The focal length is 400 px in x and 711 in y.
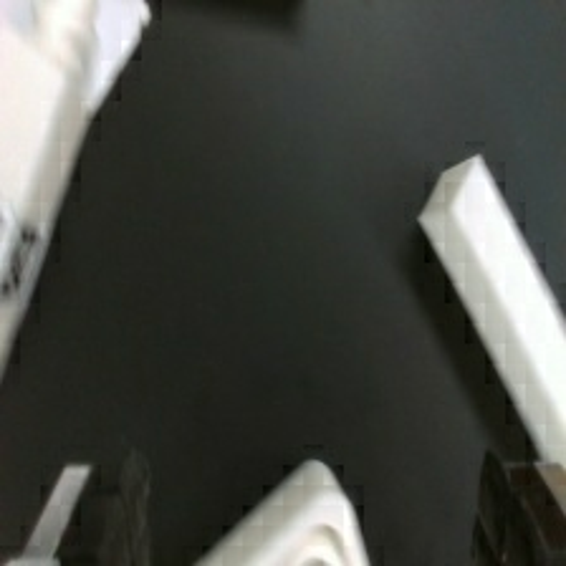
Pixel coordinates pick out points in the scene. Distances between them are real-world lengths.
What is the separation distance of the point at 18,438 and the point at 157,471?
0.210ft

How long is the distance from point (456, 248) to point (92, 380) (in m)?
0.185

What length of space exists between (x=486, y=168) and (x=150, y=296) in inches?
7.37

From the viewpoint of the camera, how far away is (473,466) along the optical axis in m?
0.225

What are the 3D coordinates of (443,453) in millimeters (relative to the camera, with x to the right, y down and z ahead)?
(87, 55, 222)

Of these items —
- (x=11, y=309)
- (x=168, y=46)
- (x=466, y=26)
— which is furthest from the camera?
(x=466, y=26)

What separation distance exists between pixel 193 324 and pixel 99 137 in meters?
0.068

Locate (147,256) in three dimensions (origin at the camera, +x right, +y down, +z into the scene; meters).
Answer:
(-0.069, -0.006, 0.198)

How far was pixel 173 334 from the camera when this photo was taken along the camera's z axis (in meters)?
0.200

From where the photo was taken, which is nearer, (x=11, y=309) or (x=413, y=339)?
(x=11, y=309)

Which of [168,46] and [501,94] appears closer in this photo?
[168,46]

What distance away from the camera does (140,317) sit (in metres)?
0.197

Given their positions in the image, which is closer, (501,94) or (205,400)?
(205,400)

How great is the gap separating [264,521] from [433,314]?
111mm

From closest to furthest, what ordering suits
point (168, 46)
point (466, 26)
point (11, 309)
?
1. point (11, 309)
2. point (168, 46)
3. point (466, 26)

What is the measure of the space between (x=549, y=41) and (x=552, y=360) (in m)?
0.108

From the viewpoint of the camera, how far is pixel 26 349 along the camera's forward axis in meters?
0.189

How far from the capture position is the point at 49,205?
18.3 centimetres

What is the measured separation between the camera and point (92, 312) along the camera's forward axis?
0.194m

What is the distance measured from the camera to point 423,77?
0.725ft

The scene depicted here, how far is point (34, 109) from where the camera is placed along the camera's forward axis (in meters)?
0.162

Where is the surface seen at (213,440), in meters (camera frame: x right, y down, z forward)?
(-0.037, 0.046, 0.203)

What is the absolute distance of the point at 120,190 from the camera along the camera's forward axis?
0.196 metres
